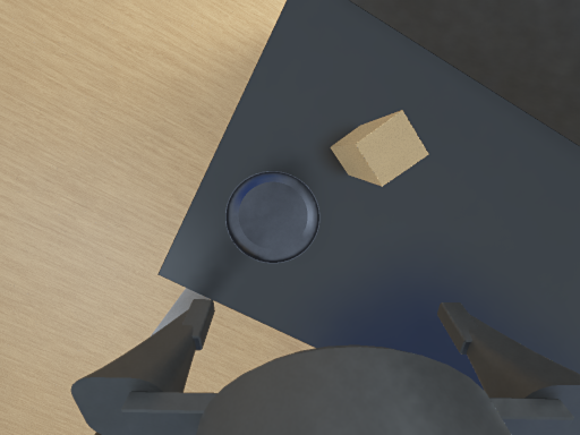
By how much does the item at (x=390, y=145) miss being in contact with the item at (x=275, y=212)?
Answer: Approximately 8.1 cm
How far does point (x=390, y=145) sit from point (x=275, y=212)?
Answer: Approximately 29.4 cm
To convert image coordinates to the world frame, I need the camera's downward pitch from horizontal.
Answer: Approximately 78 deg
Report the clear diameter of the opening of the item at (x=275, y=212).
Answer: Approximately 19.0 cm
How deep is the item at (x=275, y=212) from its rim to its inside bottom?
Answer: Approximately 2.2 cm
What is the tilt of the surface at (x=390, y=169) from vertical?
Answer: Approximately 90 deg
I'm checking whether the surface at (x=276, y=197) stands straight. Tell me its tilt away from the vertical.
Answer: Approximately 90 deg
